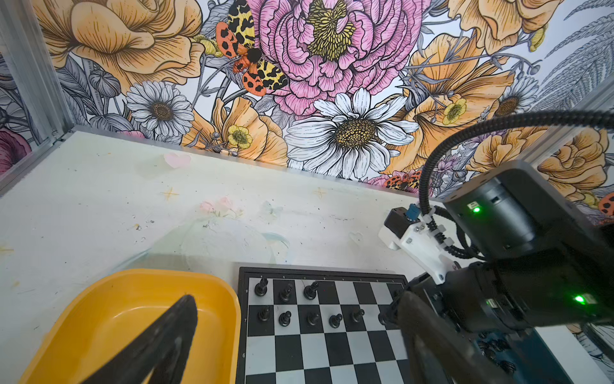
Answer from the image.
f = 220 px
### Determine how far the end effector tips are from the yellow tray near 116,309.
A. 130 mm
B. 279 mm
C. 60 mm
B

